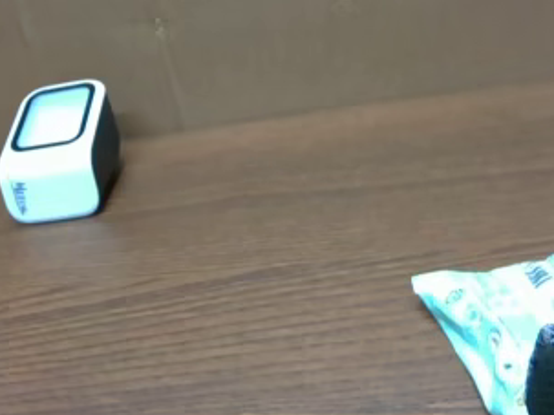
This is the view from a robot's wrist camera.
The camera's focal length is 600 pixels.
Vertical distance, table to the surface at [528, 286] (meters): 0.026
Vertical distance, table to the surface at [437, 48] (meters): 0.049
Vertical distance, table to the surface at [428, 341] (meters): 0.000
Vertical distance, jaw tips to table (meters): 0.186
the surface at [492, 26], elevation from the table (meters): 0.064
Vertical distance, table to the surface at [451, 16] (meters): 0.080
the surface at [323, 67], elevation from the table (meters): 0.048
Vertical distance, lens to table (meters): 0.257
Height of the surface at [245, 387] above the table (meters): 0.000
